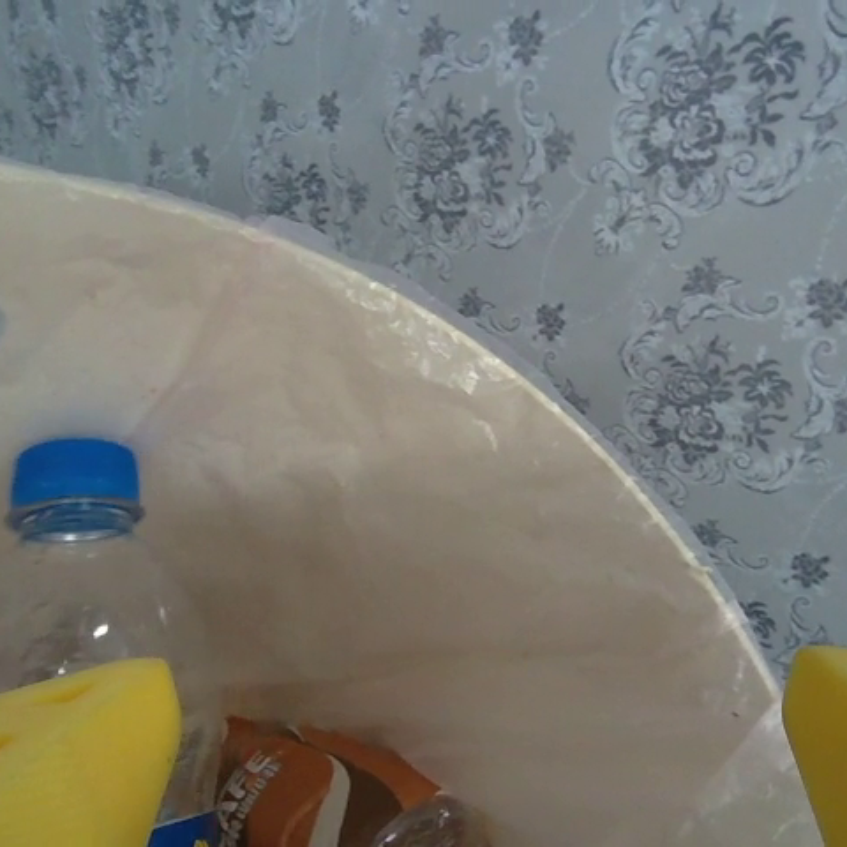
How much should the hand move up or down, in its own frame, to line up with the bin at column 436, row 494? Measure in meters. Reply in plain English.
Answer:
The up/down offset of the bin at column 436, row 494 from the tool axis, in the gripper's own frame, is 0.027 meters down.
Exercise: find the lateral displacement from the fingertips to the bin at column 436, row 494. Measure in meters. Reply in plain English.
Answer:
Seen from the wrist camera, the bin at column 436, row 494 is offset from the fingertips by 0.011 meters left.
